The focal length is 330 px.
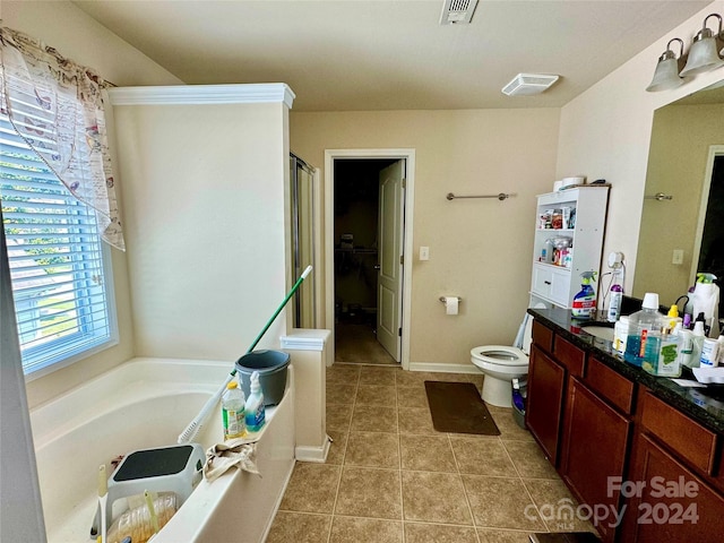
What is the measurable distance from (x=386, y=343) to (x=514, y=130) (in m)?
2.39

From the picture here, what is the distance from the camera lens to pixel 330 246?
10.1 feet

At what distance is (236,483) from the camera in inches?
46.8

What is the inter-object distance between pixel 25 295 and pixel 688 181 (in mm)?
3098

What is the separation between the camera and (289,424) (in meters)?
1.80

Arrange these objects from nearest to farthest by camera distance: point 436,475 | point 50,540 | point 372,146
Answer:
1. point 50,540
2. point 436,475
3. point 372,146

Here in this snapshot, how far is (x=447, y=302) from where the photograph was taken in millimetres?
2965

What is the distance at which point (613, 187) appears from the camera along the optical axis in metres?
2.12

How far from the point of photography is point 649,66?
1.84 metres

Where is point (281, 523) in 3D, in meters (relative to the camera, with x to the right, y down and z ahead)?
(-0.38, 1.18, 1.53)

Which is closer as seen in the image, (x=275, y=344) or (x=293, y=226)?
(x=275, y=344)

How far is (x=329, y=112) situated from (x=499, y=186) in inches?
64.8

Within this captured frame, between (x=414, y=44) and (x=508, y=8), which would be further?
(x=414, y=44)

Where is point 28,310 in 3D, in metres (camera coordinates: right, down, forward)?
(-1.41, 0.17, 1.39)

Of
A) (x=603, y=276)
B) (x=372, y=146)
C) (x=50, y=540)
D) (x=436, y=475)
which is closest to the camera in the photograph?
(x=50, y=540)

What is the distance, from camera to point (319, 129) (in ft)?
9.73

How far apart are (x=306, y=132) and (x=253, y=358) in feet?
6.92

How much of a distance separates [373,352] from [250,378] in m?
2.20

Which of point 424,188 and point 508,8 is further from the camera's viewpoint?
point 424,188

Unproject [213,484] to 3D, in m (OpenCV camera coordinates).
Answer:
(-0.51, 0.74, 1.13)

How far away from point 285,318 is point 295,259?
63 cm

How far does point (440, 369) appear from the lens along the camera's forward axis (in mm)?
3137

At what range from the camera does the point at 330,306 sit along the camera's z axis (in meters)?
3.17
